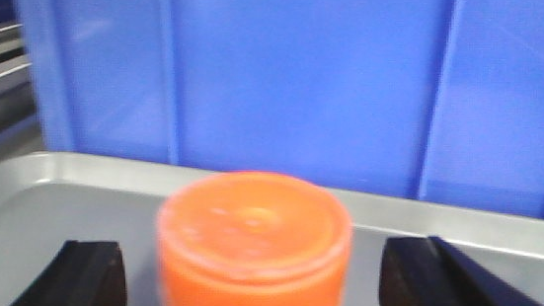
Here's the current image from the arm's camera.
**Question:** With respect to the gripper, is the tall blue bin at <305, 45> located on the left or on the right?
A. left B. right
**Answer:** B

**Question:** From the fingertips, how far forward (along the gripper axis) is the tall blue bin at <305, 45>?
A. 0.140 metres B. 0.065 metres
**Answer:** A

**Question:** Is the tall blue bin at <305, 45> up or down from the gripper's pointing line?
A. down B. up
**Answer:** B

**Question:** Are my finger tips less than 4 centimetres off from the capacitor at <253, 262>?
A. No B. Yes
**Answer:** B

